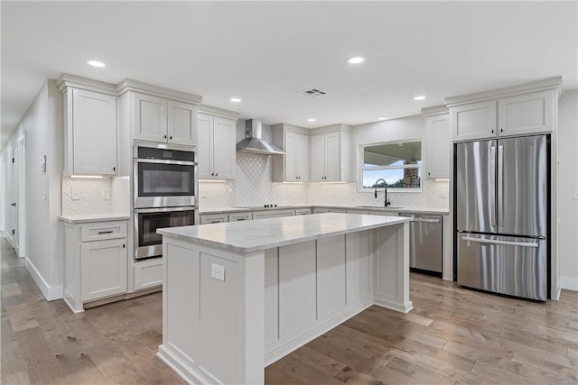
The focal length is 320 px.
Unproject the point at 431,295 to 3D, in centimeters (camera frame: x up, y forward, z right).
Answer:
(-120, 377, 165)

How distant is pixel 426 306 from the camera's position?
3.41 metres

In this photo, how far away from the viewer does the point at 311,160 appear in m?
6.45

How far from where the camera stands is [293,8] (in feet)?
7.07

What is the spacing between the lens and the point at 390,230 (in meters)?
3.37

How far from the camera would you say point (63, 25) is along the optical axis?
2.37 metres

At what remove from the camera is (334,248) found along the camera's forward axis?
2.94m

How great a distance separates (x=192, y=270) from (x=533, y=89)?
4.01m

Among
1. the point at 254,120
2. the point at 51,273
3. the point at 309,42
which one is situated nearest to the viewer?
the point at 309,42

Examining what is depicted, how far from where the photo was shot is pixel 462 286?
13.3ft

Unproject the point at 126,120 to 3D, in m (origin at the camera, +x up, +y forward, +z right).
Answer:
(0.81, 3.63, -1.81)

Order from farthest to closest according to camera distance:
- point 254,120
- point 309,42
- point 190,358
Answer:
point 254,120
point 309,42
point 190,358

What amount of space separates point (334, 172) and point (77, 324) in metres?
4.48

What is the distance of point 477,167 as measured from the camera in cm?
393

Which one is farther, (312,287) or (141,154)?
(141,154)

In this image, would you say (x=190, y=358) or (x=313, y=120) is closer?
(x=190, y=358)

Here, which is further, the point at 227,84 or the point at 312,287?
the point at 227,84

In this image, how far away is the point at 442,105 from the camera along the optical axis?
4.61m

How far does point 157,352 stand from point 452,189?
3.80 metres

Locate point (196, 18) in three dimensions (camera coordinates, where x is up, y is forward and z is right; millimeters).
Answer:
(1230, 2289, -653)

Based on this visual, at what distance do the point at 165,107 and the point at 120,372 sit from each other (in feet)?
9.33

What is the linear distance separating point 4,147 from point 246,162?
23.9 feet

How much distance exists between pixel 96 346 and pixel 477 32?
381cm
